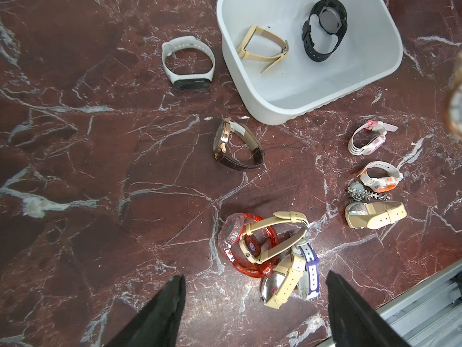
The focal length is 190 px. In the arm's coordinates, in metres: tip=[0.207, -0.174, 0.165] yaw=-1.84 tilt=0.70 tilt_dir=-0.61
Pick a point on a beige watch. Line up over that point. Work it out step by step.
Beige watch: at (282, 217)
Spot straight below the gripper: (225, 243)
Gap right in the image ≈ 0.059 m
Gap up in the image ≈ 0.026 m
Image right, in the arm's axes = (cos(yaw), sin(yaw)) = (cos(-1.84), sin(-1.84)) = (-0.266, -0.964)
Image up, in the arm's axes = (-sin(yaw), cos(yaw)) = (0.964, -0.266)
Move = gap right × image right + gap up × image up = 0.059 × (-0.266, -0.964) + 0.026 × (0.964, -0.266) = (0.009, -0.064) m
Target = tip + move = (0.207, -0.174) + (0.009, -0.064) = (0.216, -0.238) m
Length of the move = √(0.009² + (-0.064)²) = 0.065 m
Lined up already (within 0.02 m)? 0.065 ≥ 0.02, so no
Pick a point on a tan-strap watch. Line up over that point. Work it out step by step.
Tan-strap watch: at (257, 30)
Spot straight below the gripper: (225, 243)
Gap right in the image ≈ 0.039 m
Gap up in the image ≈ 0.274 m
Image right, in the arm's axes = (cos(yaw), sin(yaw)) = (cos(-1.84), sin(-1.84)) = (-0.266, -0.964)
Image up, in the arm's axes = (-sin(yaw), cos(yaw)) = (0.964, -0.266)
Move = gap right × image right + gap up × image up = 0.039 × (-0.266, -0.964) + 0.274 × (0.964, -0.266) = (0.254, -0.110) m
Target = tip + move = (0.207, -0.174) + (0.254, -0.110) = (0.461, -0.284) m
Length of the move = √(0.254² + (-0.110)²) = 0.277 m
Lined up already (within 0.02 m)? 0.277 ≥ 0.02, so no
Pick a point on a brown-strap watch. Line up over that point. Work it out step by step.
Brown-strap watch: at (230, 127)
Spot straight below the gripper: (225, 243)
Gap right in the image ≈ 0.001 m
Gap up in the image ≈ 0.123 m
Image right, in the arm's axes = (cos(yaw), sin(yaw)) = (cos(-1.84), sin(-1.84)) = (-0.266, -0.964)
Image up, in the arm's axes = (-sin(yaw), cos(yaw)) = (0.964, -0.266)
Move = gap right × image right + gap up × image up = 0.001 × (-0.266, -0.964) + 0.123 × (0.964, -0.266) = (0.118, -0.034) m
Target = tip + move = (0.207, -0.174) + (0.118, -0.034) = (0.325, -0.208) m
Length of the move = √(0.118² + (-0.034)²) = 0.123 m
Lined up already (within 0.02 m)? 0.123 ≥ 0.02, so no
